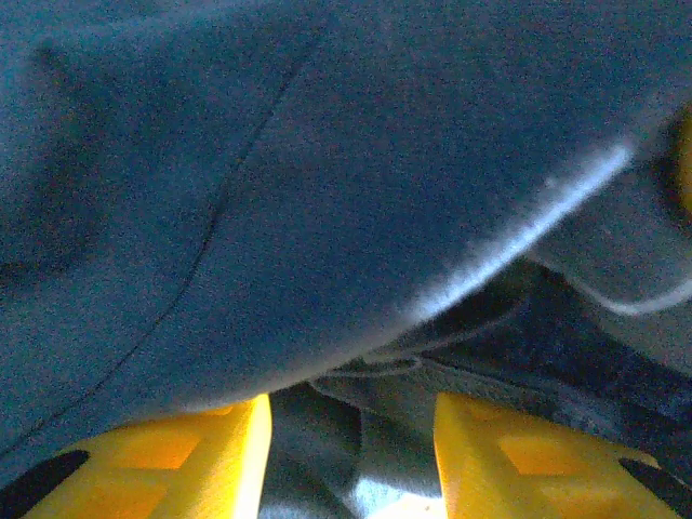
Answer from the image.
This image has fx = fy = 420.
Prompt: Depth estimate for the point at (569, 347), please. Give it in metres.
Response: ~0.078 metres

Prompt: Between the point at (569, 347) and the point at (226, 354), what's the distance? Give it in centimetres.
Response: ~6.2 centimetres

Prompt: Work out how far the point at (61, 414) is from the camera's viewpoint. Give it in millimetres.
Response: ~83 millimetres

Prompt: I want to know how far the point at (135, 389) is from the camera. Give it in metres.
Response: ~0.074 metres

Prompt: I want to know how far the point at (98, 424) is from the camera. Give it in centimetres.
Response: ~7.6 centimetres

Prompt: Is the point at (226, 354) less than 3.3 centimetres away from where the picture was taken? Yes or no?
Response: no

